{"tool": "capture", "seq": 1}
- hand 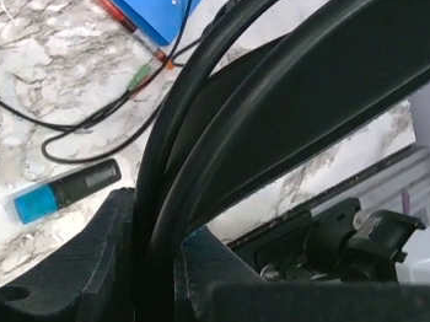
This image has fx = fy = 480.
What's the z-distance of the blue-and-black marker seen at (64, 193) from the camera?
approximately 440 millimetres
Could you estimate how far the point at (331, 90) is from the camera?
approximately 108 millimetres
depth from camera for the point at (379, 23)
approximately 113 millimetres
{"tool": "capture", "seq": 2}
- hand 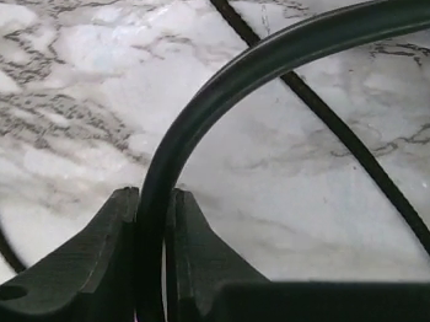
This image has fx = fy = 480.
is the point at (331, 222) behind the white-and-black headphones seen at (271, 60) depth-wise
yes
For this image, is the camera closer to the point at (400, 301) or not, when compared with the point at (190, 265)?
yes
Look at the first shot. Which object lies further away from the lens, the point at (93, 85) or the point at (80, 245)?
the point at (93, 85)
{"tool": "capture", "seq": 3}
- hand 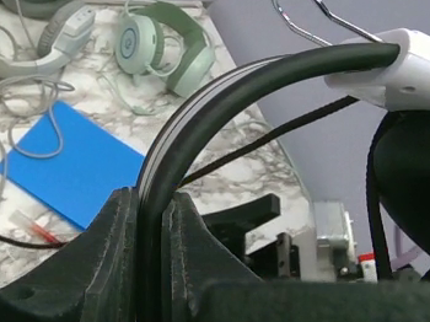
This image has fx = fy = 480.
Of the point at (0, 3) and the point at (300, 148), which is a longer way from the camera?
the point at (300, 148)
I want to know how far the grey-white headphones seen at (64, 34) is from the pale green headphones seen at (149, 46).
approximately 142 millimetres
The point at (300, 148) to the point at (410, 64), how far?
approximately 865 millimetres
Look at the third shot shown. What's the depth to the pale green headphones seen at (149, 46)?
approximately 771 millimetres
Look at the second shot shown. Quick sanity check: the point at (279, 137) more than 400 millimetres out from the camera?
no
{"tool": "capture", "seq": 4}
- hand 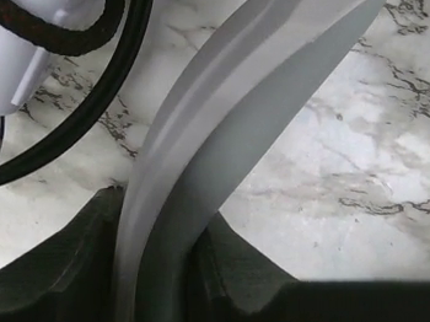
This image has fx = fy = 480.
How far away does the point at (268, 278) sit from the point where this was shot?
approximately 81 millimetres
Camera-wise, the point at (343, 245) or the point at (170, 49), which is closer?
the point at (170, 49)
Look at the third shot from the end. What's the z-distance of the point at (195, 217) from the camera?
approximately 115 millimetres
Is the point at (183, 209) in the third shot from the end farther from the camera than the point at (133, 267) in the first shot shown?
yes
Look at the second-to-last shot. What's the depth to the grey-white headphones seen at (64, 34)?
approximately 685 millimetres
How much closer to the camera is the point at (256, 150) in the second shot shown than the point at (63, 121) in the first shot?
283 millimetres
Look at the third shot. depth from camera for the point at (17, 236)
approximately 600 millimetres
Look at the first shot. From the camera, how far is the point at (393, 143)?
approximately 769 millimetres
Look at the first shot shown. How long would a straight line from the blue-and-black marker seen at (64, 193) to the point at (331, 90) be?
approximately 374 millimetres
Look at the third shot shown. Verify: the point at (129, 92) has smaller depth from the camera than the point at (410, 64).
no
